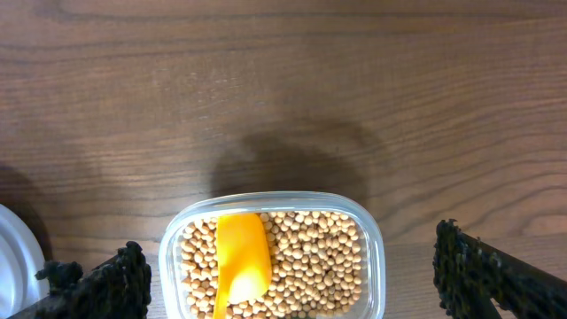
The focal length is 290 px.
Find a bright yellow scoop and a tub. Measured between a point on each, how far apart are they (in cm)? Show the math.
Bright yellow scoop: at (241, 257), depth ≈ 19.4 cm
Tub: at (372, 239), depth ≈ 19.9 cm
Difference across the image ≈ 9.1 cm
Depth difference = 19.9 - 19.4 = 0.5 cm
Straight-line distance = √(difference across the image² + depth difference²) = √(9.1² + 0.5²) = 9.1 cm
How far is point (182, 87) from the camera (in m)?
0.260
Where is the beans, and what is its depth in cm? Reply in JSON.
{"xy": [309, 260], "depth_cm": 22.3}
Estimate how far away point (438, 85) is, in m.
0.251
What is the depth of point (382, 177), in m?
0.264
